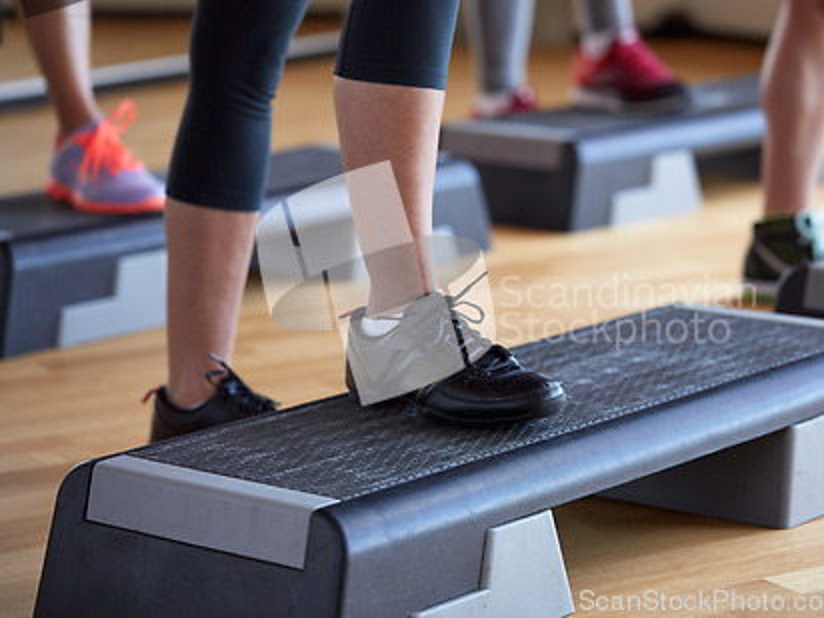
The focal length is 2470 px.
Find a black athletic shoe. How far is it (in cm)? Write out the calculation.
Location: (485, 393)
Opposite edges: (355, 395), (563, 393)
Apparent size = sqrt((563 - 355)**2 + (395 - 393)**2) = 208 px
Physical size ~ 26.3 cm
Distance from the camera = focal length * physical size / apparent size = 2470 * 26.3 / 208 = 312.3 cm
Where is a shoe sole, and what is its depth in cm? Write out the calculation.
Location: (101, 207)
Opposite edges: (47, 195), (161, 211)
Apparent size = sqrt((161 - 47)**2 + (211 - 195)**2) = 115 px
Physical size ~ 21.1 cm
Distance from the camera = focal length * physical size / apparent size = 2470 * 21.1 / 115 = 453.2 cm
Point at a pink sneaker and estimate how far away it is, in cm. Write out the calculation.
Location: (103, 171)
Opposite edges: (57, 141), (163, 209)
Apparent size = sqrt((163 - 57)**2 + (209 - 141)**2) = 126 px
Physical size ~ 22.7 cm
Distance from the camera = focal length * physical size / apparent size = 2470 * 22.7 / 126 = 445.0 cm
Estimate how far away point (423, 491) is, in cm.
292.6
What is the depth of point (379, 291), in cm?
322.3
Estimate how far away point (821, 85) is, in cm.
434.2
